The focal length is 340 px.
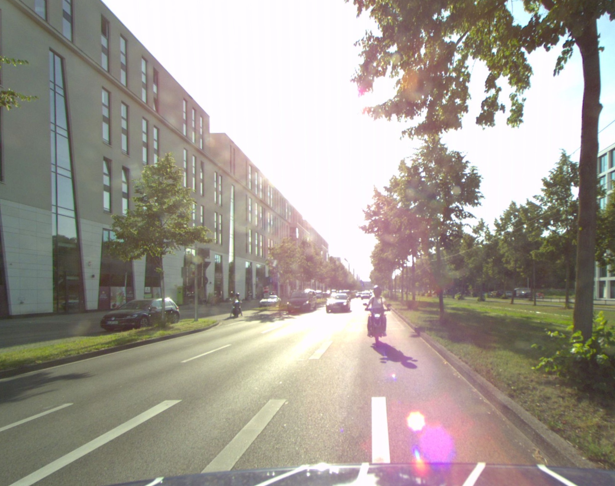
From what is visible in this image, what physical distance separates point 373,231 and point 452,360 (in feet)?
58.8

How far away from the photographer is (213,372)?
305 inches

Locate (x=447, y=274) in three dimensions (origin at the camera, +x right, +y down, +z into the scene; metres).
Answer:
(26.06, 5.63, 59.36)

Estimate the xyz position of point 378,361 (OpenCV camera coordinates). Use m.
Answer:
(1.70, 2.78, 7.64)

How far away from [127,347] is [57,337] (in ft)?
22.6

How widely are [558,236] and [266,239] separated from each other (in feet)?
188

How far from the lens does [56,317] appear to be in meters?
26.0

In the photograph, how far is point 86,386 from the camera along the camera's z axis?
7.24 metres

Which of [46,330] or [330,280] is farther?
[330,280]

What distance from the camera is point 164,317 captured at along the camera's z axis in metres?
15.7

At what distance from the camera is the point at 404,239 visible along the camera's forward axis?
26.2 meters

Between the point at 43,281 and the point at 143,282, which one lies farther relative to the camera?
the point at 143,282

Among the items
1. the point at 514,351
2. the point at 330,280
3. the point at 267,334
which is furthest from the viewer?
the point at 330,280

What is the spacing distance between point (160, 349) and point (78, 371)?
2709 mm

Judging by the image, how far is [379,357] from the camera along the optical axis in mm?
8157

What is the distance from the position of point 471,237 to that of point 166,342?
125 feet

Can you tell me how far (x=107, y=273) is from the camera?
105ft

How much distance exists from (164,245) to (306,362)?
33.4 ft

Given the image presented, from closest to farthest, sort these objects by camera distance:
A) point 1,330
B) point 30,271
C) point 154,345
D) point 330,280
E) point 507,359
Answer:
point 507,359 < point 154,345 < point 1,330 < point 30,271 < point 330,280

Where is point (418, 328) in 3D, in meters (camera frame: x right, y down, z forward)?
(4.29, 3.21, 12.26)

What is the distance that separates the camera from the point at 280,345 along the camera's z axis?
1114 centimetres

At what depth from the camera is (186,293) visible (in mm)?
43199

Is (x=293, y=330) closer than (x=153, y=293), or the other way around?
(x=293, y=330)
